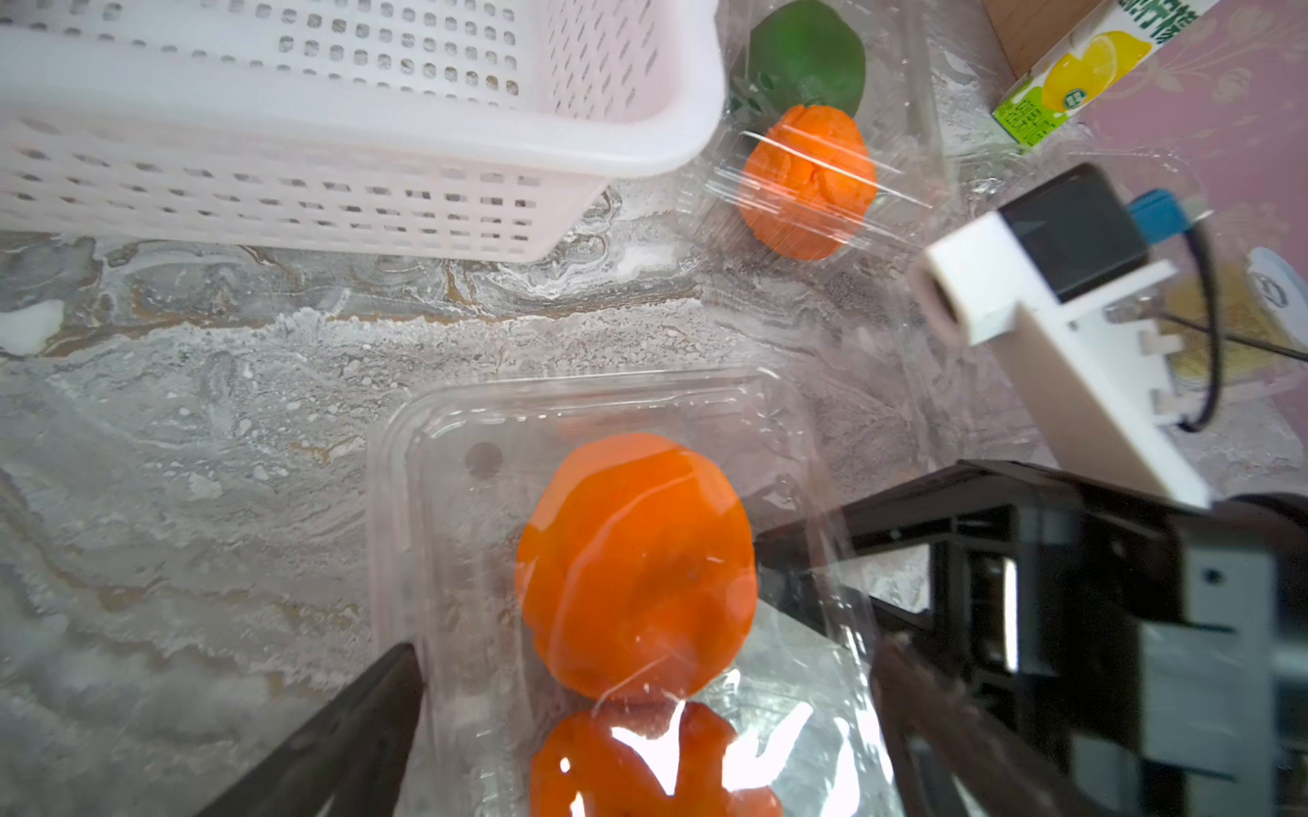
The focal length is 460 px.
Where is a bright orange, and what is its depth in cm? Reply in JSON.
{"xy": [819, 199], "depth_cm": 21.3}
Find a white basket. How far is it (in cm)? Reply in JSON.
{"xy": [197, 120], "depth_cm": 8.6}
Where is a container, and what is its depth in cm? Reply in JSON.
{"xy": [465, 455], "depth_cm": 18.1}
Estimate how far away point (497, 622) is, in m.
0.167
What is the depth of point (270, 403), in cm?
16.6
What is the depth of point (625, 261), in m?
0.231
